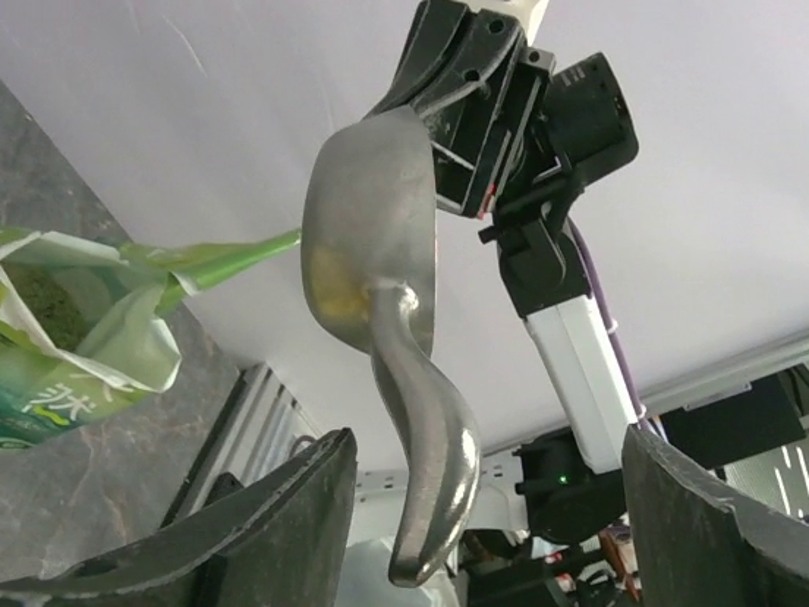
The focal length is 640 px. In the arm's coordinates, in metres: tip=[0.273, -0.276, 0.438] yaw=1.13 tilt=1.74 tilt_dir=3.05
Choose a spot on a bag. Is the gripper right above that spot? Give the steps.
Bag: at (22, 343)
Where the gripper would land: left of the picture
Gap right in the picture: about -0.055 m (measured parallel to the ground, though from here the point appears right of the landing spot)
Gap up in the picture: about 0.170 m
Picture right, in the arm's axes = (cos(yaw), sin(yaw)) = (cos(1.13), sin(1.13)) = (0.427, 0.904)
Picture up, in the arm's axes = (-sin(yaw), cos(yaw)) = (-0.904, 0.427)
Move = gap right * picture right + gap up * picture up = -0.055 * (0.427, 0.904) + 0.170 * (-0.904, 0.427) = (-0.177, 0.023) m
Goal = tip + move = (0.273, -0.276) + (-0.177, 0.023) = (0.096, -0.253) m
Distance to move = sqrt((-0.177)^2 + 0.023^2) = 0.178 m
Lined up (within 0.02 m)? 0.178 >= 0.02, so no
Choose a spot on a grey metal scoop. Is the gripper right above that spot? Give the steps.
Grey metal scoop: at (368, 223)
Where the gripper would land: left of the picture
Gap right in the picture: about -0.044 m (measured parallel to the ground, though from here the point appears right of the landing spot)
Gap up in the picture: about 0.065 m
Picture right, in the arm's axes = (cos(yaw), sin(yaw)) = (cos(1.13), sin(1.13)) = (0.427, 0.904)
Picture up, in the arm's axes = (-sin(yaw), cos(yaw)) = (-0.904, 0.427)
Move = gap right * picture right + gap up * picture up = -0.044 * (0.427, 0.904) + 0.065 * (-0.904, 0.427) = (-0.078, -0.012) m
Goal = tip + move = (0.273, -0.276) + (-0.078, -0.012) = (0.195, -0.288) m
Distance to move = sqrt((-0.078)^2 + (-0.012)^2) = 0.079 m
Lined up (within 0.02 m)? 0.079 >= 0.02, so no
